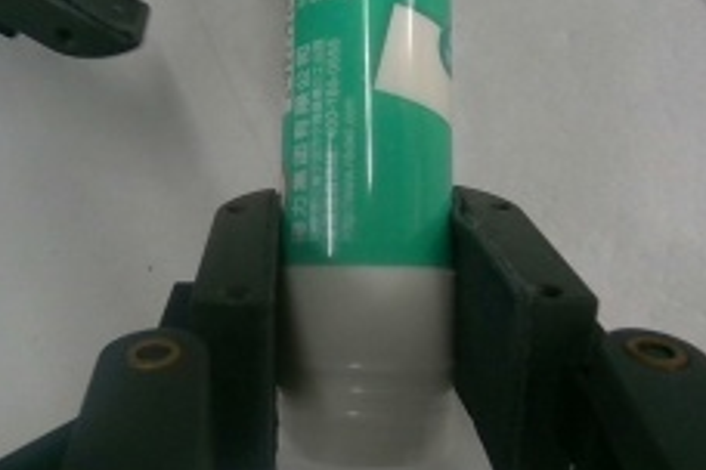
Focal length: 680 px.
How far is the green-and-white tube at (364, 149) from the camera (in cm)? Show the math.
Physical size ≈ 1.9 cm
Opposite edges: (283, 149), (450, 149)
Apparent size = 450 - 283 = 167 px
Depth = focal length × physical size / apparent size = 680 × 1.9 / 167 = 7.7 cm
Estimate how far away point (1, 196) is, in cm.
16.7
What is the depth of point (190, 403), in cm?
5.9
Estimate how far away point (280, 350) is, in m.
0.078
